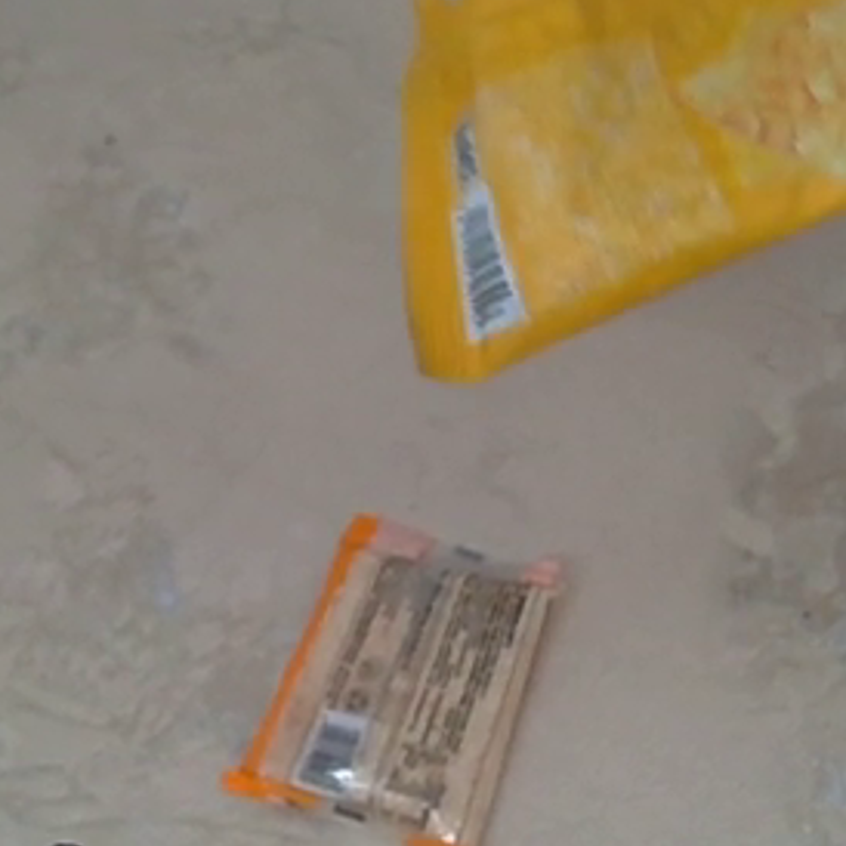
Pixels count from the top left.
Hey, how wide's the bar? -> 2.8 inches
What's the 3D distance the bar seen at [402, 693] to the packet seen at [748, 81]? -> 7.7 inches
